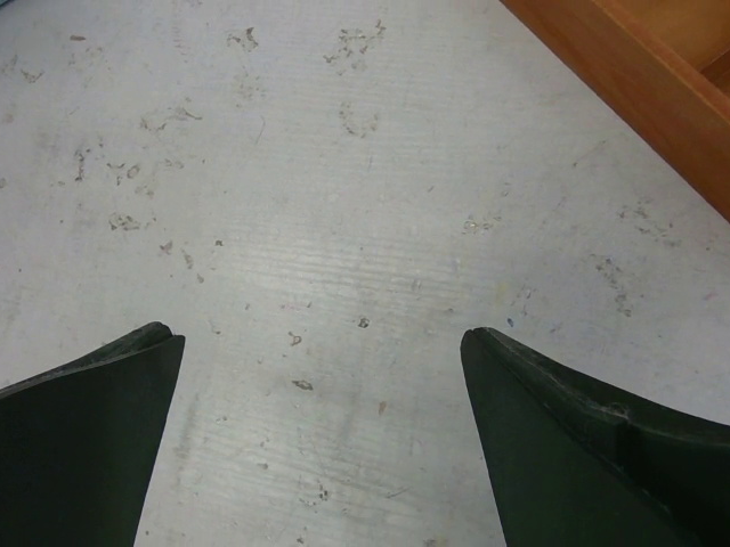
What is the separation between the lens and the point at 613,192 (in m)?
0.247

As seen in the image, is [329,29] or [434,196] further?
[329,29]

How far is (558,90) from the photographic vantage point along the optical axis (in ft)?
0.852

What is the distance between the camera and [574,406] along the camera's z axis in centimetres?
8.7

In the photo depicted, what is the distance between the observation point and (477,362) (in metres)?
0.140

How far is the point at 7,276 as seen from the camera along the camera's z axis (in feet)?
0.968

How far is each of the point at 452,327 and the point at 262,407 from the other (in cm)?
10.6

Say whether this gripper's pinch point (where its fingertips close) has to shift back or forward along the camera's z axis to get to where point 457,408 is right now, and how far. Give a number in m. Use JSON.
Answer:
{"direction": "forward", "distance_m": 0.092}

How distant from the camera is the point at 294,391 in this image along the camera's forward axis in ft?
0.835

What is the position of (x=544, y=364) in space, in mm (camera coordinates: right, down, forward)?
(38, 19, 109)

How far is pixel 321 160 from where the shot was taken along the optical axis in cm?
27.4

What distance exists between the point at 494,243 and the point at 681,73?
0.330 feet

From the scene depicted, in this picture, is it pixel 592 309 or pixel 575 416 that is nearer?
pixel 575 416

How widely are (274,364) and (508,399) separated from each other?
16.5 cm

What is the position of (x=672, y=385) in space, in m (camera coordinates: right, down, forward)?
(0.136, 0.050, 0.229)

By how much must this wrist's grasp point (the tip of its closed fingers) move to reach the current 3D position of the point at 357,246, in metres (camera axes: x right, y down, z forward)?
(0.010, -0.032, 0.114)

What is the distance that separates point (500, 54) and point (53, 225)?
28.3cm

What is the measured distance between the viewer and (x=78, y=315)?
28.2 centimetres

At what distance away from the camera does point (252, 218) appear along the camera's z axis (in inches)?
10.80

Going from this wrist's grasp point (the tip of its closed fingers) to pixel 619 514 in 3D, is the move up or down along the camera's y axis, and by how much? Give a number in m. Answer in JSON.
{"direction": "down", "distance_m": 0.017}

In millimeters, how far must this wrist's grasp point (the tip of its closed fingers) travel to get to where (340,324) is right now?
108

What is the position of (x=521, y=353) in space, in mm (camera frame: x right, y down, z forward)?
(35, 18, 115)

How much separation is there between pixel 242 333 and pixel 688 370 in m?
0.213

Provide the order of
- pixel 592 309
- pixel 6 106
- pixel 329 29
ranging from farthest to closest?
pixel 6 106
pixel 329 29
pixel 592 309

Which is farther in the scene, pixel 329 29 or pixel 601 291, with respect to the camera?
pixel 329 29

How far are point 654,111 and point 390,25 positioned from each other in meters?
0.143

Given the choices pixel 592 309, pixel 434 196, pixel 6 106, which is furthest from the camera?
pixel 6 106
